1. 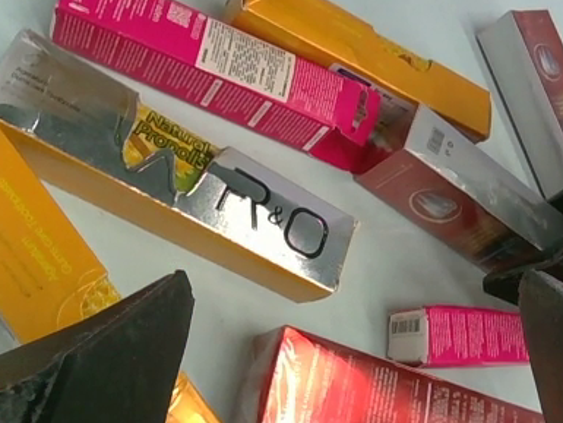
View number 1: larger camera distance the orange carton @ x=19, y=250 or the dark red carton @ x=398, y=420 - The dark red carton.
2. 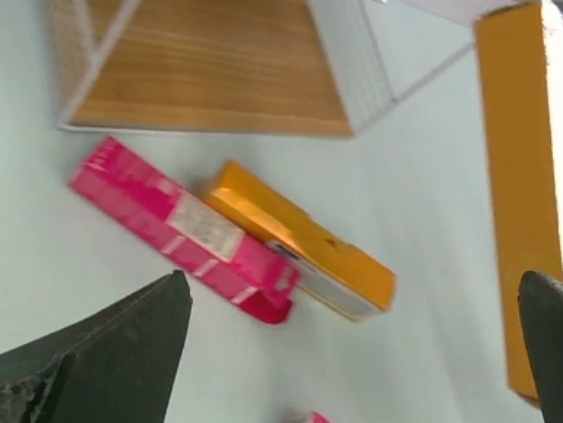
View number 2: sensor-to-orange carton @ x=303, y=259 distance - 47 cm.
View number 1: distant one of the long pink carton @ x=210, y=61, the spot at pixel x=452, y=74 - The spot at pixel x=452, y=74.
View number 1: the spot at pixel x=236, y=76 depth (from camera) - 32 cm.
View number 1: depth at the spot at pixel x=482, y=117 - 39 cm.
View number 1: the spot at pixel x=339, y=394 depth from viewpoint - 28 cm.
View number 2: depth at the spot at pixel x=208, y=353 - 44 cm.
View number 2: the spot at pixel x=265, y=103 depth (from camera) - 56 cm.
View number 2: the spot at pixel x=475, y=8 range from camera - 85 cm.
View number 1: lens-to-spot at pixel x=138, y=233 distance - 31 cm.
